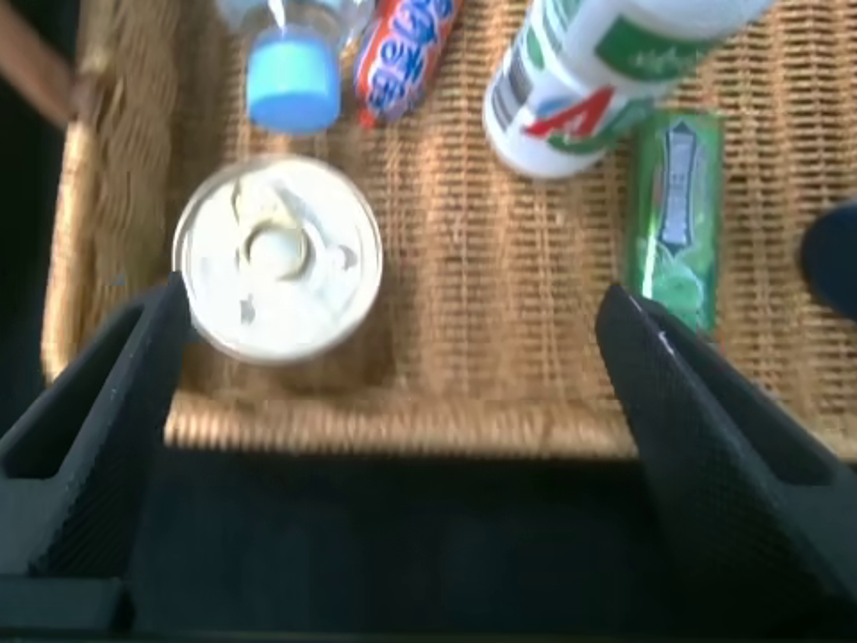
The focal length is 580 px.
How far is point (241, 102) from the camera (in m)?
0.234
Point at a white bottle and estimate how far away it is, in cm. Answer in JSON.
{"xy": [595, 75], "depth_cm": 15.9}
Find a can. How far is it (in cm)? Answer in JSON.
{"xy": [279, 261], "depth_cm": 17.7}
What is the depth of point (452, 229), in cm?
22.8
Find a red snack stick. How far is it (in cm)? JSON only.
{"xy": [406, 49], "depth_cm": 20.7}
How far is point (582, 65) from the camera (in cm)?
15.9
